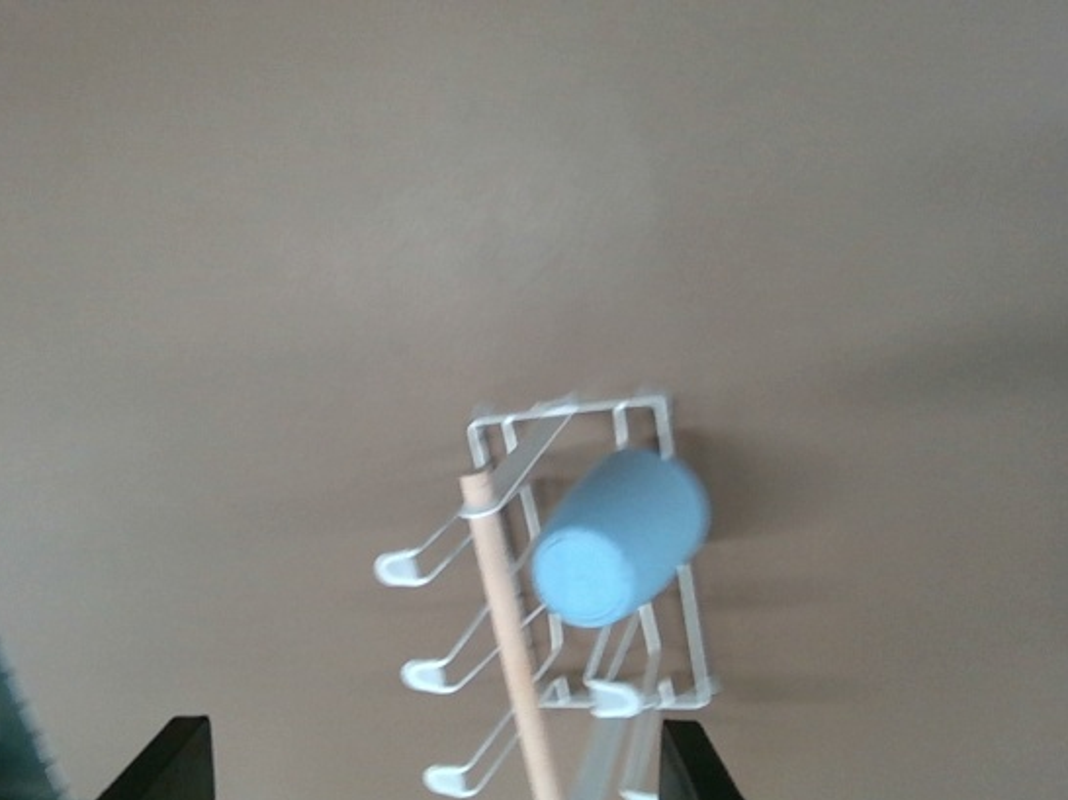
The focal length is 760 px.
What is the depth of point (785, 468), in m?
0.475
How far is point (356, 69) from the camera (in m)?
0.479
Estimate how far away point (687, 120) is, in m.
0.427
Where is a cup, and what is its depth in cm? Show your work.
Position in the image: (617, 540)
Opposite edges: (569, 490), (666, 587)
Size in the image = √((666 - 569)² + (587 - 490)²) = 137 px
Actual size ≈ 7.0 cm
Depth = focal length × actual size / size in the image = 760 × 7.0 / 137 = 38.8 cm
